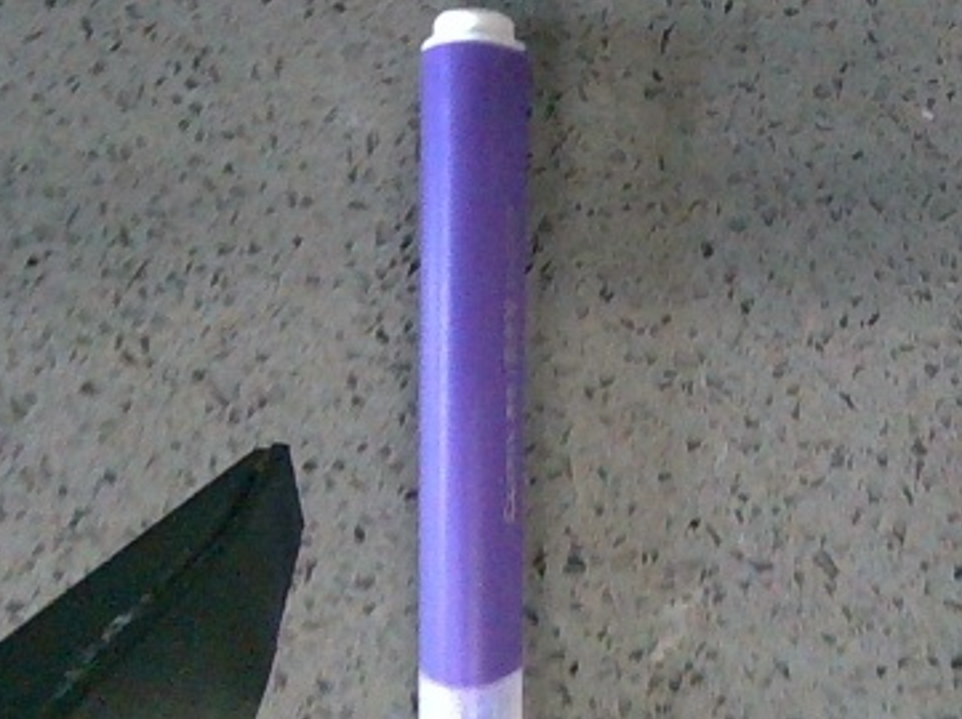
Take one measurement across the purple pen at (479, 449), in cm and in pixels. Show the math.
Actual size ≈ 1.4 cm
Endpoints: (420, 449), (521, 450)
Size in the image = √((521 − 420)² + (450 − 449)²) = 101 px
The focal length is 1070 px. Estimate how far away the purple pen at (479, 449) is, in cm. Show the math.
Distance from the camera = focal length × actual size / size in the image = 1070 × 1.4 / 101 = 14.8 cm
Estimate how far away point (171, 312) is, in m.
0.16
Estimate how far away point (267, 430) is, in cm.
16.2
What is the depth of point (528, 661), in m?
0.16
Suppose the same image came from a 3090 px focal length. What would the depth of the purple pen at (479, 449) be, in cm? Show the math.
Distance from the camera = focal length × actual size / size in the image = 3090 × 1.4 / 101 = 42.8 cm
